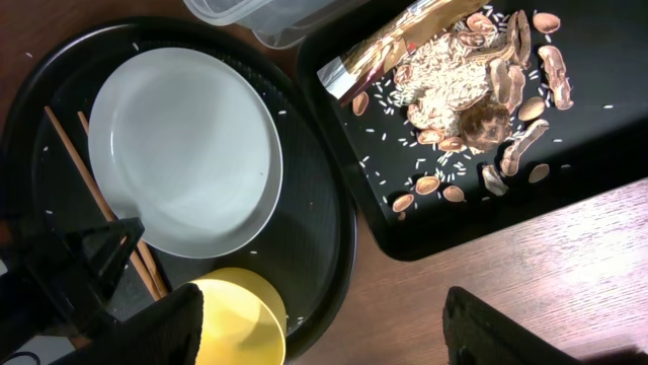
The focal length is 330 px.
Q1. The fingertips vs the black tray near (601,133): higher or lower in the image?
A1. In the image, the fingertips appear lower than the black tray near (601,133).

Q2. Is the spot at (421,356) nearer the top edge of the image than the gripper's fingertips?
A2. No.

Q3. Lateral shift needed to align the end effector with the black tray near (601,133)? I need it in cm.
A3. Roughly 21.1 centimetres to the right for the black tray near (601,133).

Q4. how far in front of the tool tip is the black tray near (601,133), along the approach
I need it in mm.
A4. Around 169 millimetres to go.

